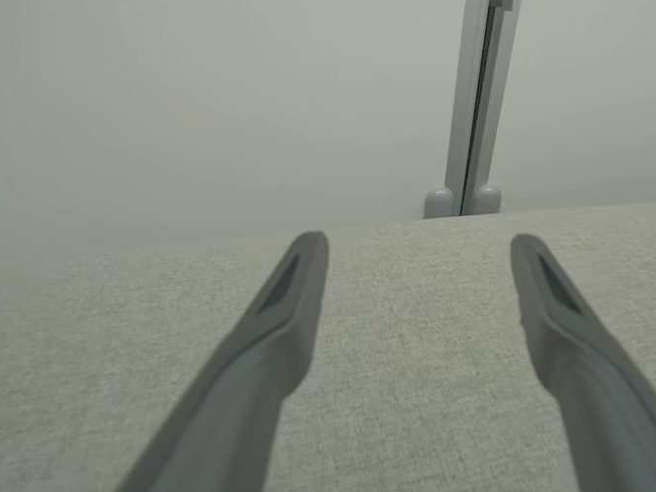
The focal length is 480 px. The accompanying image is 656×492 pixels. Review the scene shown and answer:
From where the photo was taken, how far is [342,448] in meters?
0.186

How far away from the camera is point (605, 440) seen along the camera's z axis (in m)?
0.057

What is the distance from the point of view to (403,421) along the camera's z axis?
0.631ft

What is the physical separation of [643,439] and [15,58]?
62.1 centimetres

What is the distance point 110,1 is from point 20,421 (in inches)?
16.85

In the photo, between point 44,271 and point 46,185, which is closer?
point 44,271

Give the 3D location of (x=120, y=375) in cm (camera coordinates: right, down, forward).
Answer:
(-8.6, 5.5, 23.2)

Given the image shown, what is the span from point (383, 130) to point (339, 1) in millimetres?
153

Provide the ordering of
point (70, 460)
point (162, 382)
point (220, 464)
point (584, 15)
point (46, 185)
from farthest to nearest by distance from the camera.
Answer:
point (46, 185) → point (584, 15) → point (162, 382) → point (70, 460) → point (220, 464)

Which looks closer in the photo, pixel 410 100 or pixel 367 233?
pixel 367 233

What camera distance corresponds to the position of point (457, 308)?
24.8cm

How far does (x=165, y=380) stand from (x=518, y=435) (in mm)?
148

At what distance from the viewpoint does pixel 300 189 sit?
0.624 meters

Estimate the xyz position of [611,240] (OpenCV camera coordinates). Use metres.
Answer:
(0.192, -0.003, 0.300)

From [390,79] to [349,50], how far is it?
5.7 centimetres

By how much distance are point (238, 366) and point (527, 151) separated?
62.7 cm

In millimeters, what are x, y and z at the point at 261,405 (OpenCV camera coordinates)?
(-9, 24, 79)

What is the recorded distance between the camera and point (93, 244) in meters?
0.642

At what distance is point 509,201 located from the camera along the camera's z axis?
0.658 meters

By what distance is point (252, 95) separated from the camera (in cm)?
55.7

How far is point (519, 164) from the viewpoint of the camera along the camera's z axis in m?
0.628

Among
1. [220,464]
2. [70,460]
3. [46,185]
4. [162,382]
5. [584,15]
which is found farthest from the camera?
[46,185]

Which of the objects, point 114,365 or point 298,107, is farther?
point 298,107
